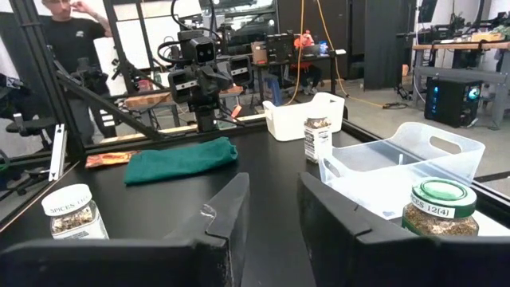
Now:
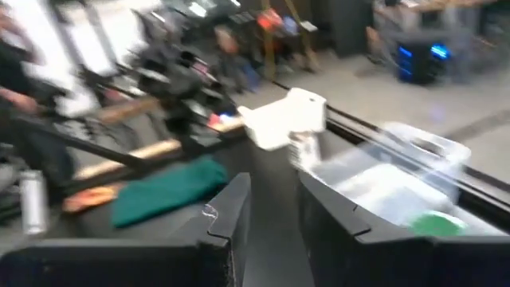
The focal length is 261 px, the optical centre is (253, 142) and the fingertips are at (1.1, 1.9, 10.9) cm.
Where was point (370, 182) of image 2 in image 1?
[380, 178]
